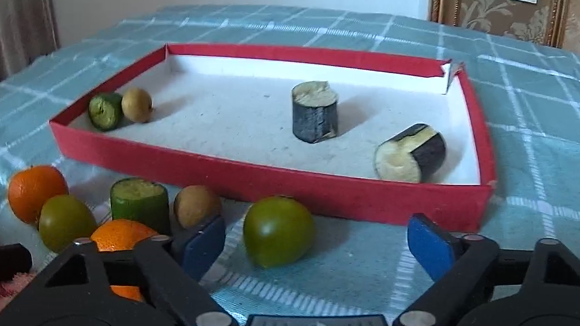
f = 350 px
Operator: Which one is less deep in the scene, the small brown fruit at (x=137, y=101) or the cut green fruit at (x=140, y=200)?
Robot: the cut green fruit
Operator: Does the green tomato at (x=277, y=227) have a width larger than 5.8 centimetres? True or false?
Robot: false
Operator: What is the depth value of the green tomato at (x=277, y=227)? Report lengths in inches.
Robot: approx. 5.9 inches
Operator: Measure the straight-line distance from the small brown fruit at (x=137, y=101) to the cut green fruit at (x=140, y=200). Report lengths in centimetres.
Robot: approx. 13.9 centimetres
